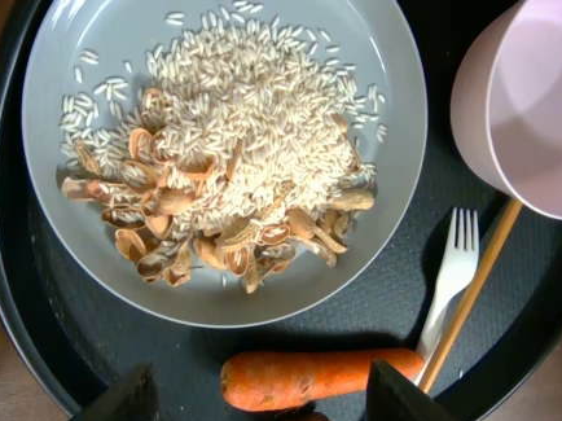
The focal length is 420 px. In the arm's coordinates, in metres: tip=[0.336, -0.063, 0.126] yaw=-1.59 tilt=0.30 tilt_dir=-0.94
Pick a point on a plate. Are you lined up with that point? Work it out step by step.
Plate: at (118, 27)
Going straight down, the gripper lands at: (204, 238)
Gap right in the picture ≈ -0.034 m
Gap up in the picture ≈ 0.094 m
Picture right, in the arm's axes = (cos(yaw), sin(yaw)) = (cos(-1.59), sin(-1.59)) = (-0.019, -1.000)
Picture up, in the arm's axes = (-sin(yaw), cos(yaw)) = (1.000, -0.019)
Move = gap right × picture right + gap up × picture up = -0.034 × (-0.019, -1.000) + 0.094 × (1.000, -0.019) = (0.095, 0.032) m
Target = tip + move = (0.336, -0.063) + (0.095, 0.032) = (0.431, -0.031) m
Distance to move = √(0.095² + 0.032²) = 0.100 m
Lined up (within 0.02 m)? 0.100 ≥ 0.02, so no
